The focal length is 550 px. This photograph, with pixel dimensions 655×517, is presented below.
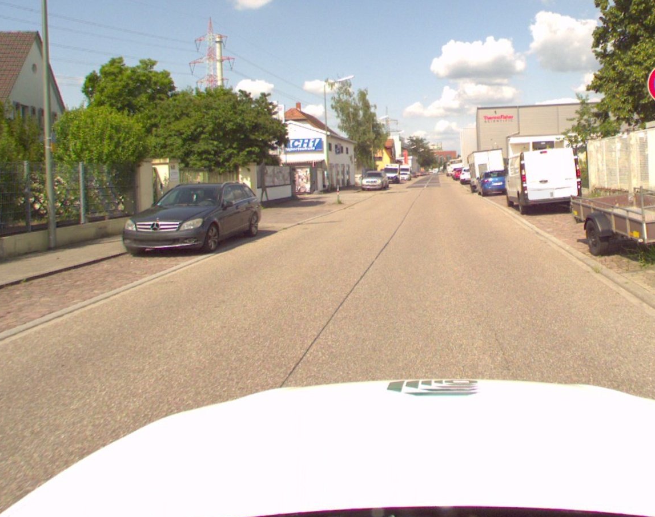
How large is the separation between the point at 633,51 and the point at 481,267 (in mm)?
24208

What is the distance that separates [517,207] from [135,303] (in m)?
14.5

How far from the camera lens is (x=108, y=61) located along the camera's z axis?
30.4 metres

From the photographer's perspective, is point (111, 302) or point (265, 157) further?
point (265, 157)

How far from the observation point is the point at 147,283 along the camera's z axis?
925 centimetres

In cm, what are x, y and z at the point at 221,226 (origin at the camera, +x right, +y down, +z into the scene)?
(-222, -77, 1289)

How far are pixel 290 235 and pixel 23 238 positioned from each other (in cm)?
561

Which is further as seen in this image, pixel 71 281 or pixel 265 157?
pixel 265 157

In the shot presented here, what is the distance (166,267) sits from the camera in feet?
35.1

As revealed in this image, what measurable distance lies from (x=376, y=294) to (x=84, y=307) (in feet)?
12.5

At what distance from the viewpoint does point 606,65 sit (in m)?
26.3

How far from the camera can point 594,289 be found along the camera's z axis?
659 centimetres

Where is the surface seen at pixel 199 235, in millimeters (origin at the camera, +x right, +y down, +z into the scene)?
(-2486, -522, 11929)

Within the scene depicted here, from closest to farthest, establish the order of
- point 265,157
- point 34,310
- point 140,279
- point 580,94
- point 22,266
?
point 34,310 → point 140,279 → point 22,266 → point 265,157 → point 580,94

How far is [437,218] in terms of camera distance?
16.9 m

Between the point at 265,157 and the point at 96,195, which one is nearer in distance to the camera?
the point at 96,195

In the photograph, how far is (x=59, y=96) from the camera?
1394 inches

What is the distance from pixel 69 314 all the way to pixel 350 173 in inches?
1939

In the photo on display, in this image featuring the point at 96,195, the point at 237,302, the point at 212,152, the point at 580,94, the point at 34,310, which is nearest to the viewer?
the point at 237,302

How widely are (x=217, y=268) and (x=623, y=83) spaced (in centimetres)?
2443

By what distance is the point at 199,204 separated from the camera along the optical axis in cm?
1269

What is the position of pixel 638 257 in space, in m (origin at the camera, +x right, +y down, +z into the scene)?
(4.64, 0.02, 7.70)

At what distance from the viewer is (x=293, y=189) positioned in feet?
111
